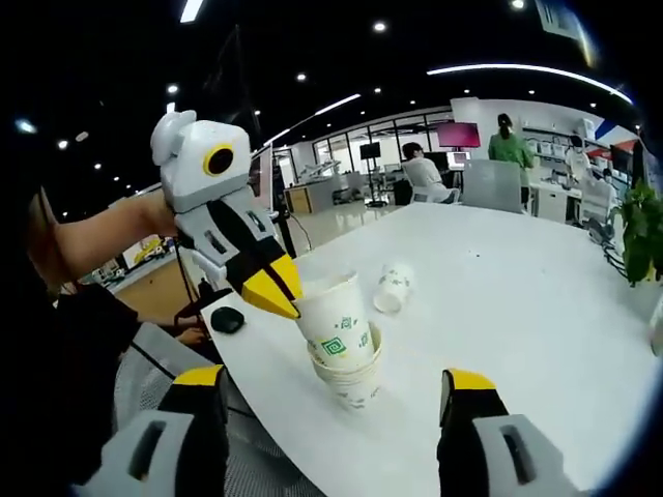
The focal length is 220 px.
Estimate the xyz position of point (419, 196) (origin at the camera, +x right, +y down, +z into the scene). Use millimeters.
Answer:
(886, -717, 2050)

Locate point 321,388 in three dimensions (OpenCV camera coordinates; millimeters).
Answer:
(-16, 169, 265)

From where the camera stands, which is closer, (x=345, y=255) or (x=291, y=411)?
(x=291, y=411)

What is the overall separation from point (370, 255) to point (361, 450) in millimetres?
519

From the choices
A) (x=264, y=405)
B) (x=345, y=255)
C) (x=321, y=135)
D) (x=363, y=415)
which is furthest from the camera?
(x=321, y=135)

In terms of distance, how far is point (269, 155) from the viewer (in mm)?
634

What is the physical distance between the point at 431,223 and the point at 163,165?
2.858 ft

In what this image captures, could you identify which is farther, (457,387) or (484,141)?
(484,141)

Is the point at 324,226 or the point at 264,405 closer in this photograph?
the point at 264,405

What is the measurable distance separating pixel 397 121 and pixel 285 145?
2.949 metres

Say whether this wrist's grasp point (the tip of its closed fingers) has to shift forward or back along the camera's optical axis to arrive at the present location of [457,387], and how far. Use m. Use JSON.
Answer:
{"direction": "back", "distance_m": 0.051}

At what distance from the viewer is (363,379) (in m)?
0.183

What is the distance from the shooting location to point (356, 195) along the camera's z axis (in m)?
5.102

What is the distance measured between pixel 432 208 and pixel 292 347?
98.5 centimetres

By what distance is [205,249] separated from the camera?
0.475 feet

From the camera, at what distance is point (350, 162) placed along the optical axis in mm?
5100

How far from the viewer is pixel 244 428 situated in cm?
20.9

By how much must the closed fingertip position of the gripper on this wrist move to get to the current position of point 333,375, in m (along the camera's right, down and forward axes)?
(-0.011, 0.043, 0.050)

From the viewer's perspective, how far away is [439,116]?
12.672 feet

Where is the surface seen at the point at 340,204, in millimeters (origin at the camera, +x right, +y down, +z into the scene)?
(174, -1501, 5209)

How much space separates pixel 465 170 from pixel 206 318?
171.8cm

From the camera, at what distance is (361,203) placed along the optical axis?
508.2cm

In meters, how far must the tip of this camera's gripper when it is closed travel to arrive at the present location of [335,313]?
0.039

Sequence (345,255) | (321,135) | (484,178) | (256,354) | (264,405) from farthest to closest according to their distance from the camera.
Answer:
(321,135) > (484,178) > (345,255) > (256,354) > (264,405)

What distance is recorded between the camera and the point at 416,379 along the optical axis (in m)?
0.245

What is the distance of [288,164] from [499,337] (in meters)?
5.798

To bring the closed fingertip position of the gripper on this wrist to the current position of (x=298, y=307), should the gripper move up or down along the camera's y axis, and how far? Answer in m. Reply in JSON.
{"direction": "up", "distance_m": 0.024}
